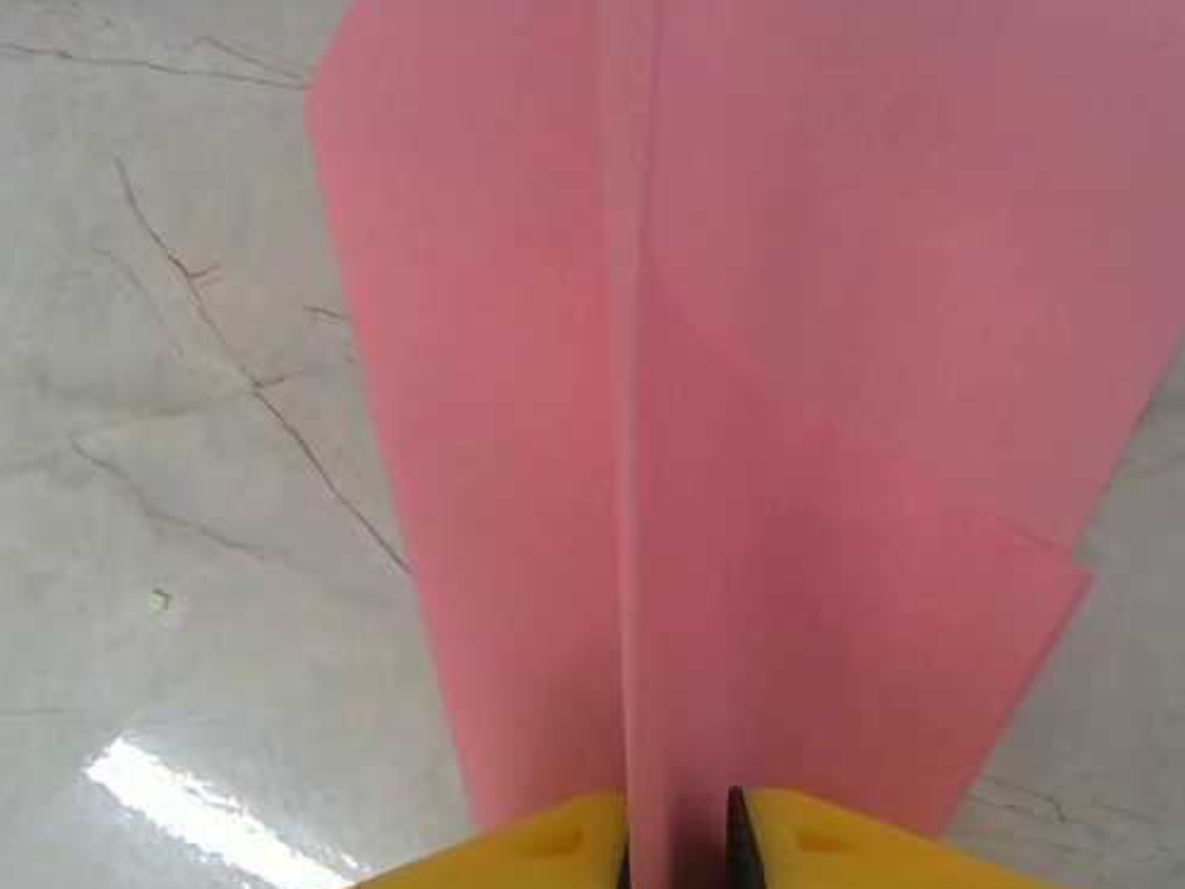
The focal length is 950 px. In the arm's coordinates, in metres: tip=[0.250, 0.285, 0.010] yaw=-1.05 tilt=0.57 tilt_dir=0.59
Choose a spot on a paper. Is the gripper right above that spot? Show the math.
Paper: pixel (779, 239)
Going straight down, the gripper lands at: (691, 834)
Offset right in the image ≈ 0.011 m
Offset up in the image ≈ 0.061 m
Image right, in the arm's axes = (cos(yaw), sin(yaw)) = (cos(-1.05), sin(-1.05)) = (0.498, -0.867)
Image up, in the arm's axes = (-sin(yaw), cos(yaw)) = (0.867, 0.498)
Move = offset right · image right + offset up · image up = 0.011 · (0.498, -0.867) + 0.061 · (0.867, 0.498) = (0.058, 0.021) m
New position = tip + move = (0.250, 0.285) + (0.058, 0.021) = (0.308, 0.306) m
Distance to move = √(0.058² + 0.021²) = 0.062 m
Lined up (within 0.02 m)? 0.062 ≥ 0.02, so no
